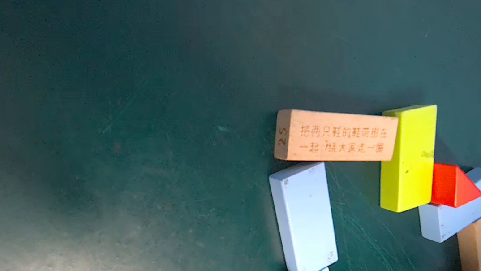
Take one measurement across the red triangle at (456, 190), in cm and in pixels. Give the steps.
Real span ≈ 2.3 cm
Opposite edges: (454, 207), (459, 168)
Apparent span = sqrt((459 - 454)^2 + (207 - 168)^2) = 39 px
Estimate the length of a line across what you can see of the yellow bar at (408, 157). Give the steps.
Real span ≈ 6.1 cm
Opposite edges: (406, 210), (410, 106)
Apparent span = sqrt((410 - 406)^2 + (210 - 106)^2) = 104 px
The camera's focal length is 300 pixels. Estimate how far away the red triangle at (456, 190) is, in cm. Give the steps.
Depth = focal length * real span / apparent span = 300 * 2.3 / 39 = 17.7 cm
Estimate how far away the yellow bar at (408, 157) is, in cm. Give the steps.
Depth = focal length * real span / apparent span = 300 * 6.1 / 104 = 17.6 cm
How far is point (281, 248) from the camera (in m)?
0.188
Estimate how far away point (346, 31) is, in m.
0.170
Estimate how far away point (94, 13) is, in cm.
12.9
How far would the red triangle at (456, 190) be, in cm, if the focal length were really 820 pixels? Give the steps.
Depth = focal length * real span / apparent span = 820 * 2.3 / 39 = 48.4 cm
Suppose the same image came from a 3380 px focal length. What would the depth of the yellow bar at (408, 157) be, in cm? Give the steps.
Depth = focal length * real span / apparent span = 3380 * 6.1 / 104 = 198.2 cm
